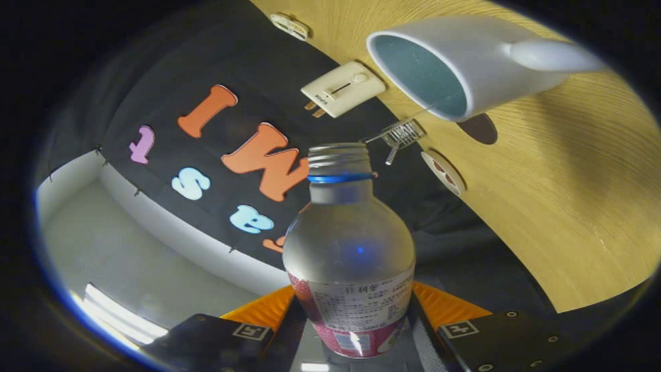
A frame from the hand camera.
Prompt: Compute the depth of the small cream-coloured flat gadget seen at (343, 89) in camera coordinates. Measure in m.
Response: 0.438

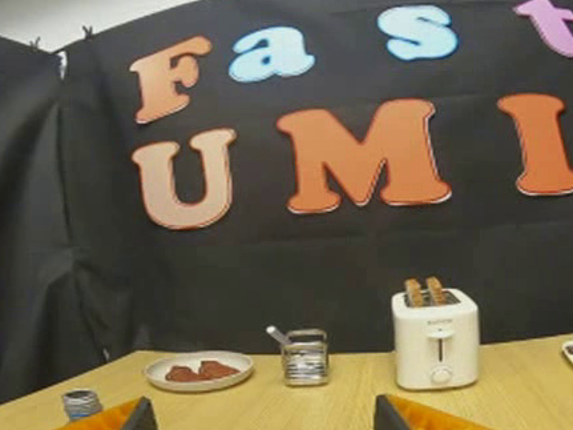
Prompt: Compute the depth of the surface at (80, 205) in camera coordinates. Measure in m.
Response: 1.164

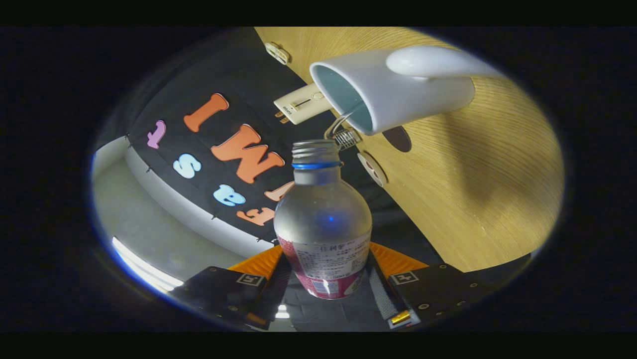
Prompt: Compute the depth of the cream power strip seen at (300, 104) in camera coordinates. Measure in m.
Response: 0.415

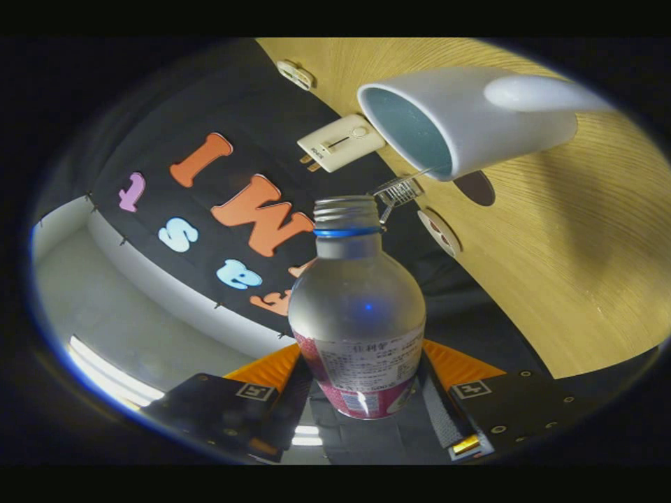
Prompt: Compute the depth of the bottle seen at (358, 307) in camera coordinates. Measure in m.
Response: 0.087

